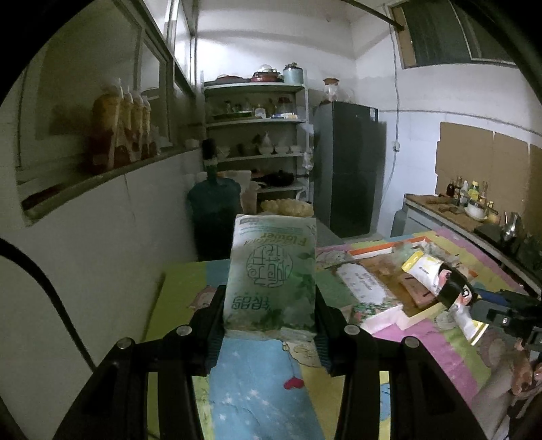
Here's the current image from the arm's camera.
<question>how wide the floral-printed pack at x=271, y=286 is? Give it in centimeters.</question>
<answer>roughly 4.4 cm</answer>
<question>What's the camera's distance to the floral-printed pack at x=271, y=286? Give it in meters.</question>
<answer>Close to 0.100 m.</answer>
